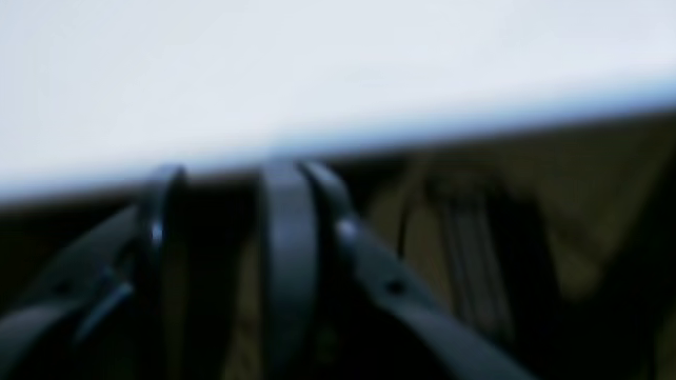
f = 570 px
Tell me how far into the scene the surface at (665, 33) sits, measured from the camera.
Answer: 158 millimetres
Q: distance between the surface at (0, 193) and the surface at (503, 19)?
Answer: 144 millimetres
If you stretched a string from the surface at (464, 28) straight to the surface at (665, 33), how long would it be?
Answer: 47 millimetres
Report the depth value at the surface at (571, 111).
Answer: 151 millimetres
How far does the camera sit from the surface at (464, 28)?
Answer: 161 millimetres
How far is the surface at (503, 19) from me, looking through this camera?
Answer: 161 millimetres
distance from camera to the surface at (514, 62)?
Answer: 156 millimetres
Where along the depth axis is the surface at (474, 83), counting from the camera?
Answer: 155 millimetres
